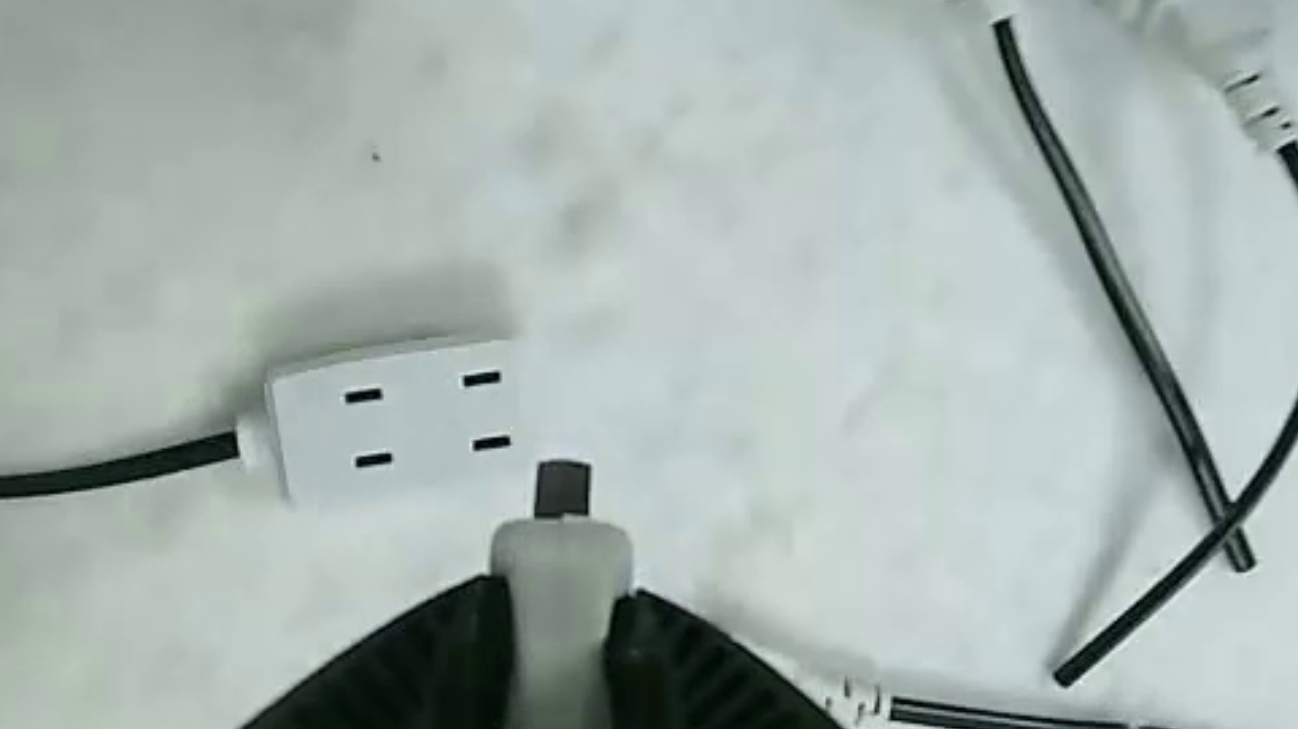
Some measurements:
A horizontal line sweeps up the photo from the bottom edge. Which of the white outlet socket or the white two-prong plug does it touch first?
the white two-prong plug
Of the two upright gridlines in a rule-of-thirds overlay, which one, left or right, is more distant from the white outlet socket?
right
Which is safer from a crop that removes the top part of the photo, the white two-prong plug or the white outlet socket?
the white two-prong plug
